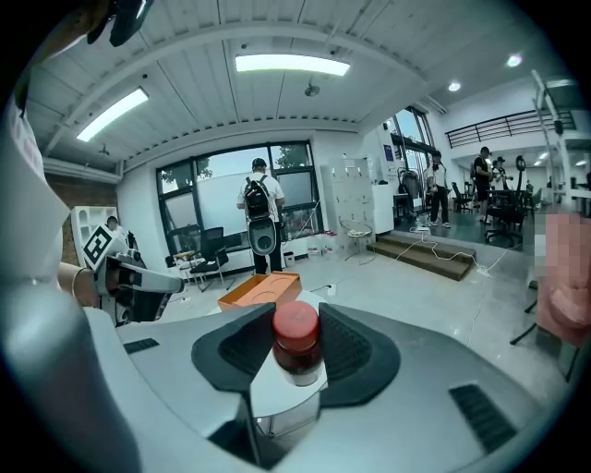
Q1. Say whether point <421, 270> is located less than 1 metre from the camera that shot this.
a. Yes
b. No
A1. b.

Q2. Point <361, 117>: more than 1.3 metres from the lens or not?
a. No
b. Yes
A2. b.

Q3. Point <186, 283> — depth?
a. 1.4 metres
b. 2.4 metres
c. 0.5 metres
d. 0.8 metres
A3. b.

Q4. From where this photo was taken, how far away is point <320, 291>?
a. 1.6 metres
b. 2.5 metres
A4. a.

